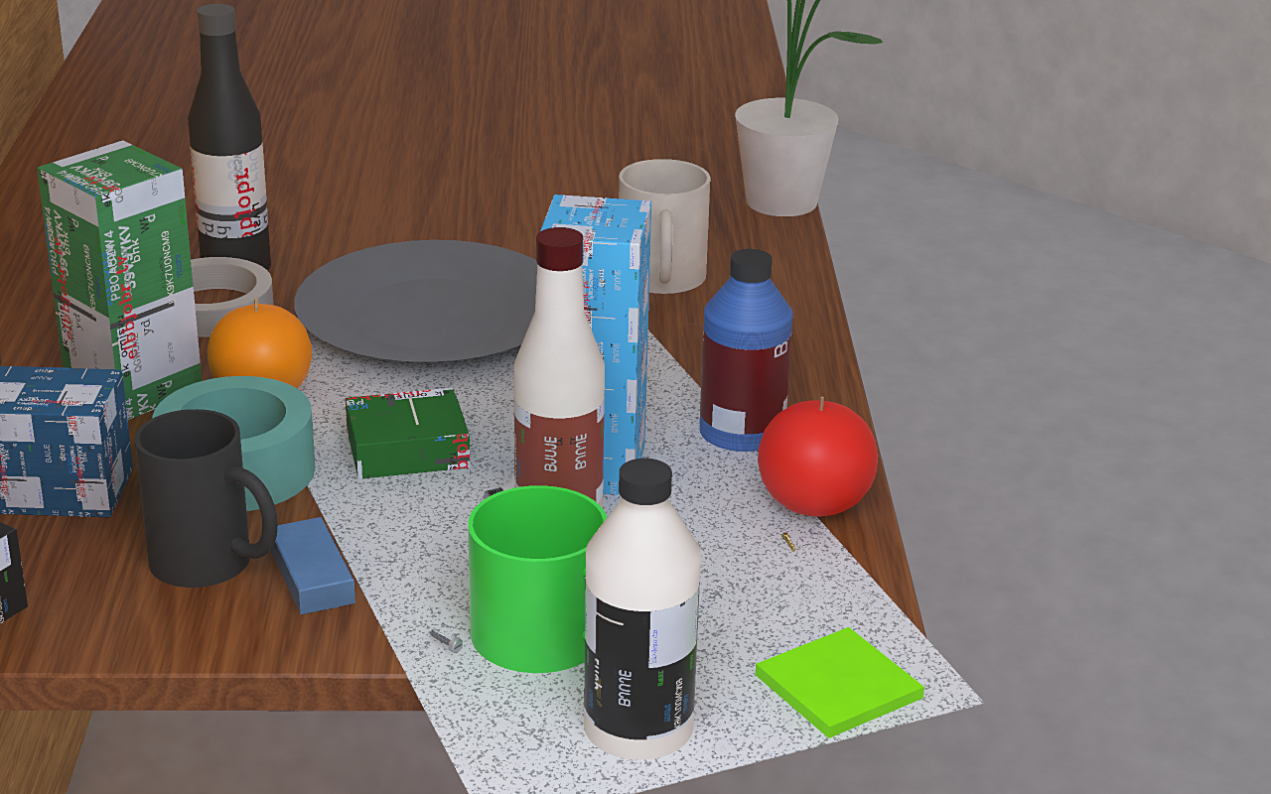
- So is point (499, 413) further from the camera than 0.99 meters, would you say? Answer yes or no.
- yes
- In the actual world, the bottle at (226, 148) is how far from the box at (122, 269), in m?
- The estimated distance from the box at (122, 269) to the bottle at (226, 148) is 0.24 meters.
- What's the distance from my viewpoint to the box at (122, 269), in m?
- The camera is separated from the box at (122, 269) by 1.51 meters.
